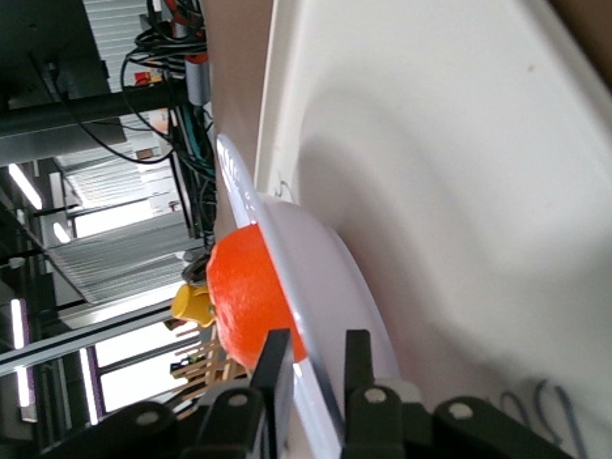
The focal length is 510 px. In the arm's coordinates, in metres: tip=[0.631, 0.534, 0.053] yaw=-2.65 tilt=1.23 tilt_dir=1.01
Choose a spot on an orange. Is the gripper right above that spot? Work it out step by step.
Orange: at (247, 294)
Going straight down, the gripper lands at: (438, 312)
Offset right in the image ≈ -0.057 m
Offset up in the image ≈ -0.023 m (as if seen from straight overhead; perspective puts the point's pixel above the landing spot)
Image right, in the arm's axes = (cos(yaw), sin(yaw)) = (cos(-2.65), sin(-2.65)) = (-0.882, -0.472)
Image up, in the arm's axes = (-sin(yaw), cos(yaw)) = (0.472, -0.882)
Move = offset right × image right + offset up × image up = -0.057 × (-0.882, -0.472) + (-0.023) × (0.472, -0.882) = (0.039, 0.047) m
Target = tip + move = (0.631, 0.534) + (0.039, 0.047) = (0.670, 0.581) m
Length of the move = √(0.039² + 0.047²) = 0.061 m
Lined up (within 0.02 m)? 0.061 ≥ 0.02, so no
